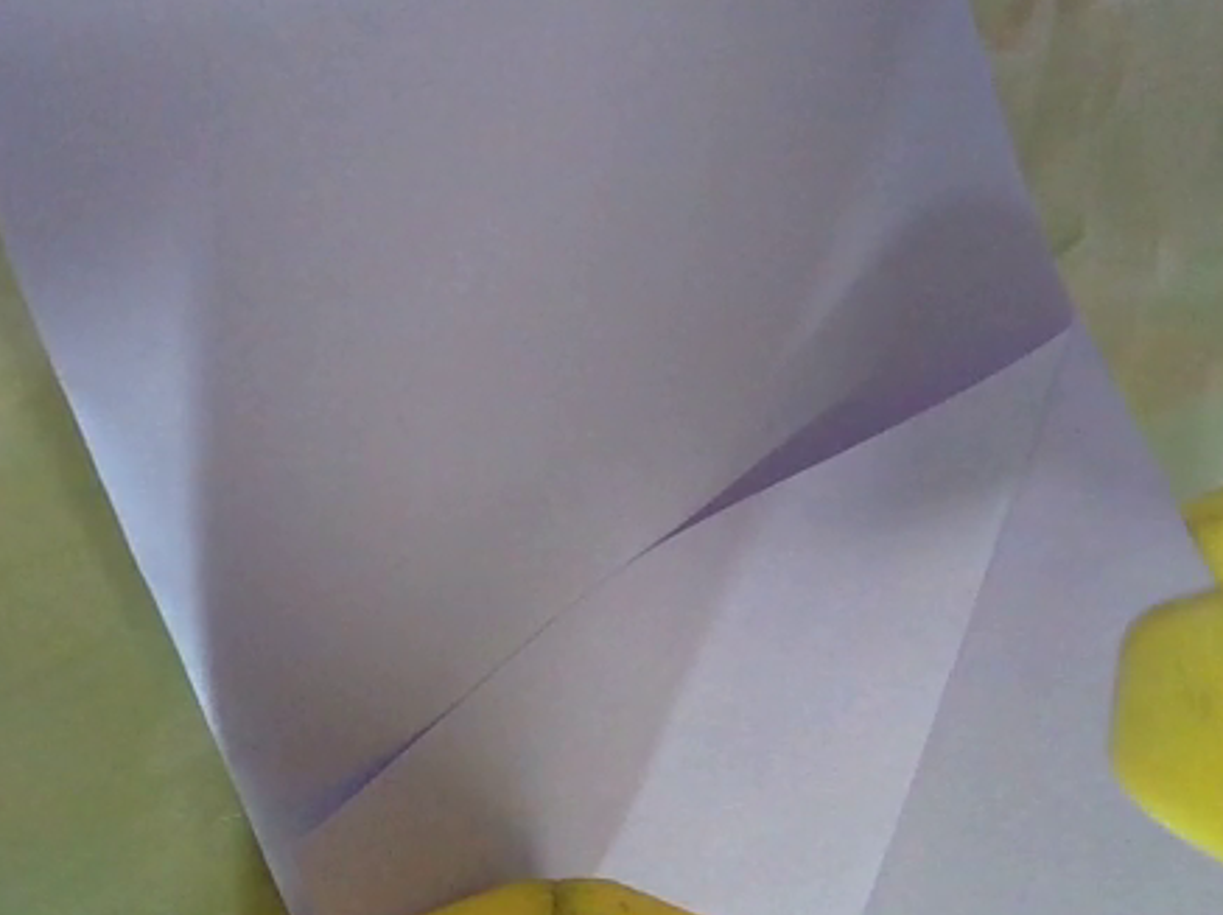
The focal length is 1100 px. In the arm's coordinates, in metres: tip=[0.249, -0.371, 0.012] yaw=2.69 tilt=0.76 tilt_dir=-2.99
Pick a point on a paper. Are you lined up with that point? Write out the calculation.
Paper: at (628, 485)
Where the gripper would land if it went straight down: (555, 869)
Gap right in the picture ≈ 0.006 m
Gap up in the picture ≈ 0.033 m
Picture right, in the arm's axes = (cos(yaw), sin(yaw)) = (cos(2.69), sin(2.69)) = (-0.900, 0.436)
Picture up, in the arm's axes = (-sin(yaw), cos(yaw)) = (-0.436, -0.900)
Move = gap right × picture right + gap up × picture up = 0.006 × (-0.900, 0.436) + 0.033 × (-0.436, -0.900) = (-0.020, -0.027) m
Goal = tip + move = (0.249, -0.371) + (-0.020, -0.027) = (0.229, -0.398) m
Distance to move = √((-0.020)² + (-0.027)²) = 0.034 m
Lined up (within 0.02 m)? 0.034 ≥ 0.02, so no
